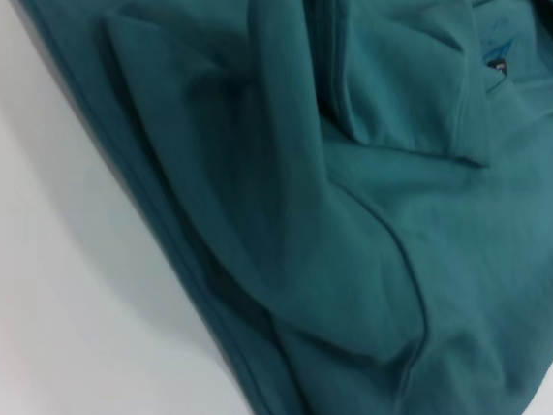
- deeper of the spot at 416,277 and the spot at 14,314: The spot at 416,277
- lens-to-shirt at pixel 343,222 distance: 17.8 centimetres
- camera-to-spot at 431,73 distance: 27.5 centimetres
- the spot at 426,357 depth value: 21.2 centimetres
